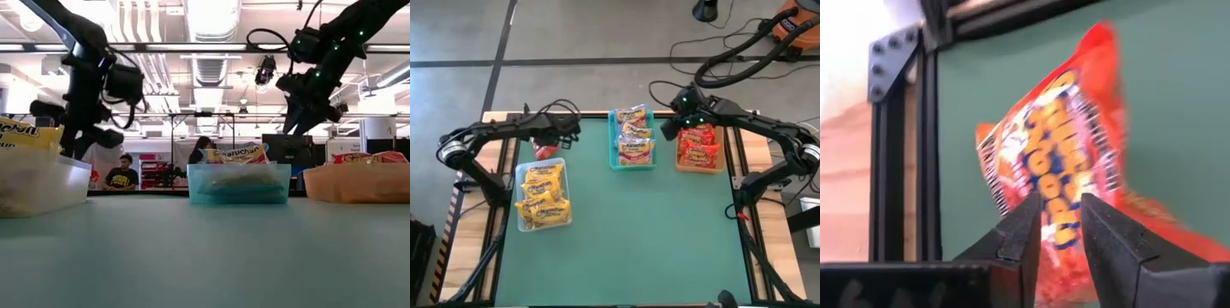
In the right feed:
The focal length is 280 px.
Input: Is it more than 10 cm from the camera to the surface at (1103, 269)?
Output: No
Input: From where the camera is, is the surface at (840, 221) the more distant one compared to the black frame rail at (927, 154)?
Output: Yes
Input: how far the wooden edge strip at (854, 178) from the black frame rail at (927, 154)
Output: Around 9.7 cm
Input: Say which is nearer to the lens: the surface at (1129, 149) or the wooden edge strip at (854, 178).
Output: The surface at (1129, 149)
